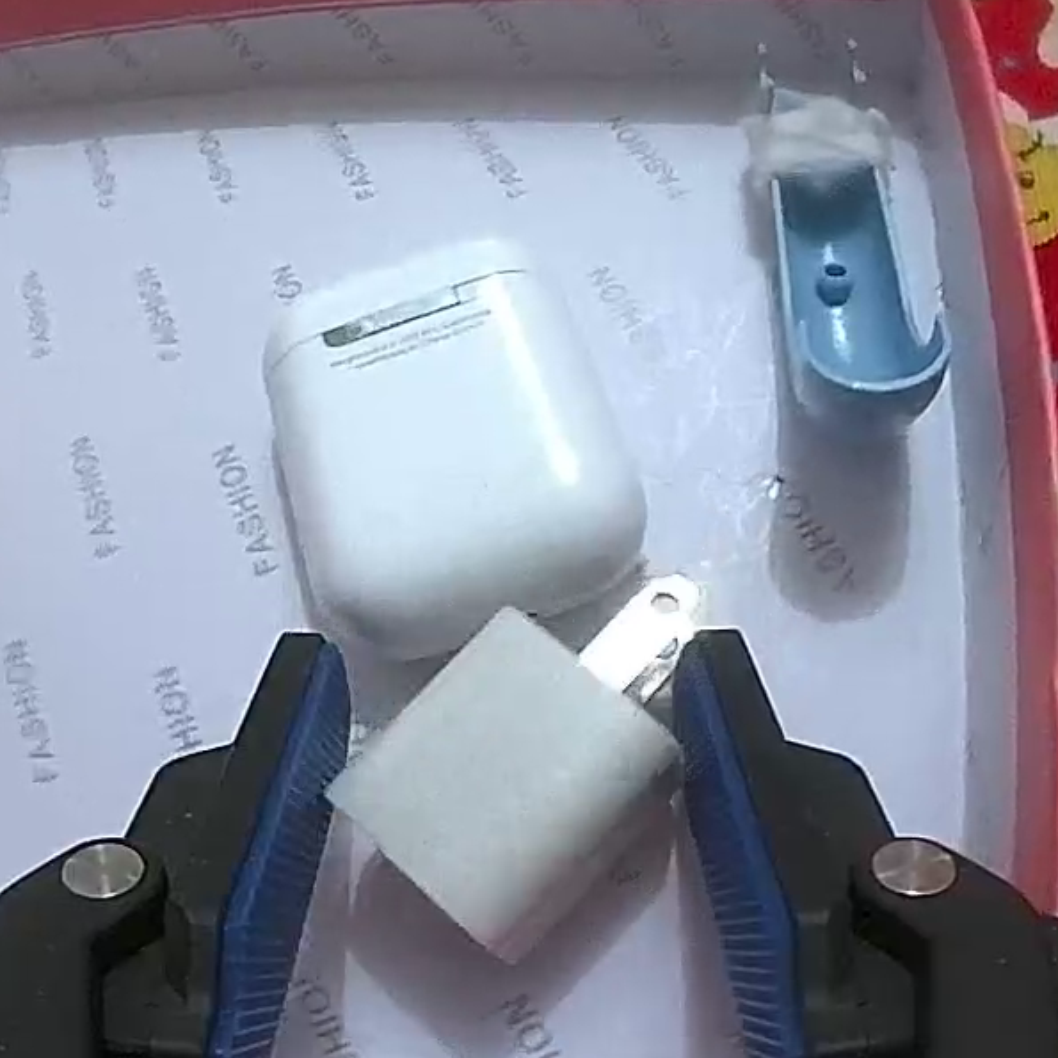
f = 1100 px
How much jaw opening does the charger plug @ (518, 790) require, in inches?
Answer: roughly 1.0 in
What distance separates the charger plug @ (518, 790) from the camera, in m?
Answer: It's 0.104 m away.
